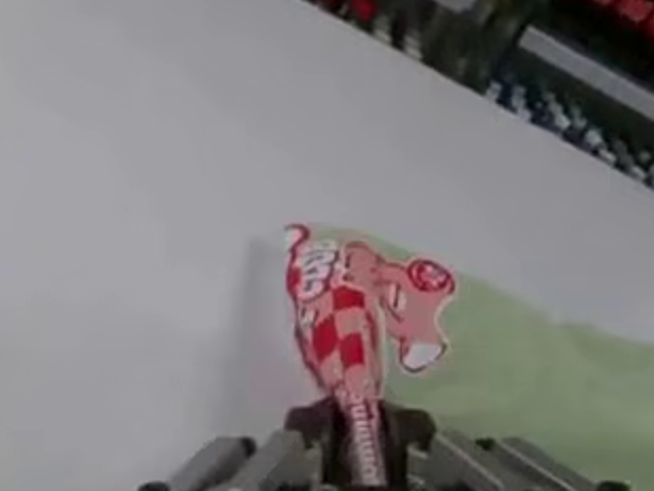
Query: which one is more distant the surface at (x=405, y=47) or the surface at (x=3, y=5)
Result: The surface at (x=405, y=47).
Query: How far away from the viewer does the surface at (x=210, y=108) sit? Measure in inches. A rough figure will do.
Result: Around 14 inches.
Query: Guess how far the surface at (x=528, y=248) is from the lens. Measure in inches. A rough figure will do.
Result: Around 16 inches.
Query: What is the distance between the camera and the surface at (x=487, y=68)? Measure in inches. A rough figure will do.
Result: Around 50 inches.
Query: Which is farther out, the surface at (x=269, y=153) or the surface at (x=293, y=56)?
Result: The surface at (x=293, y=56).
